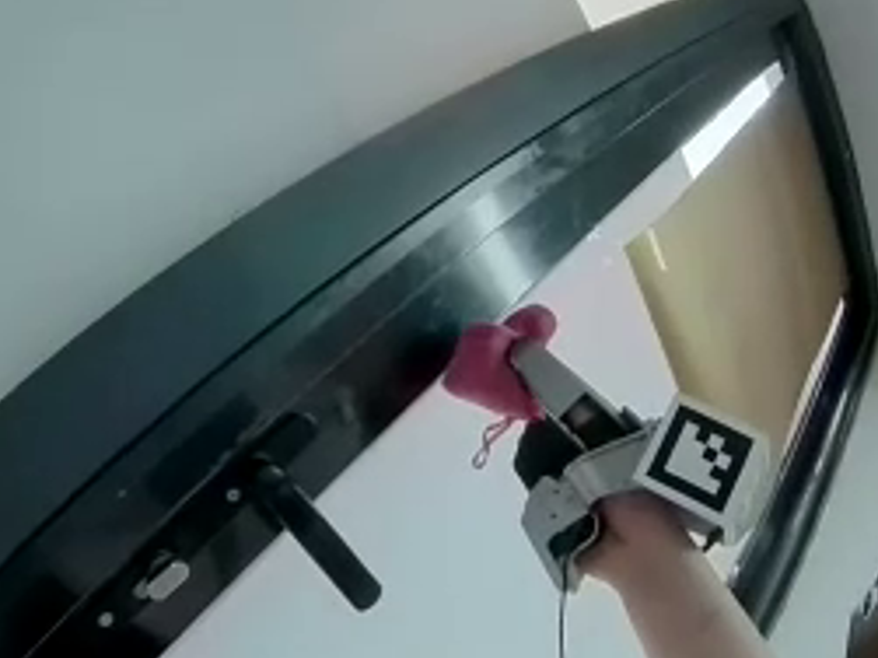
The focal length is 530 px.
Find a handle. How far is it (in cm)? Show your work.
Location: (302, 526)
Edge pixels: (254, 476), (380, 598)
Span in the image = sqrt((380 - 254)^2 + (598 - 476)^2) = 175 px
Actual span: about 11.4 cm
Depth = focal length * actual span / span in the image = 530 * 11.4 / 175 = 34.5 cm
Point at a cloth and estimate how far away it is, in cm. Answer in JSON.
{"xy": [494, 362], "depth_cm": 38.7}
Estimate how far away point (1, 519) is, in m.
0.222
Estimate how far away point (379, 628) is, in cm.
42.6
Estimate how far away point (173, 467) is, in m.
0.279
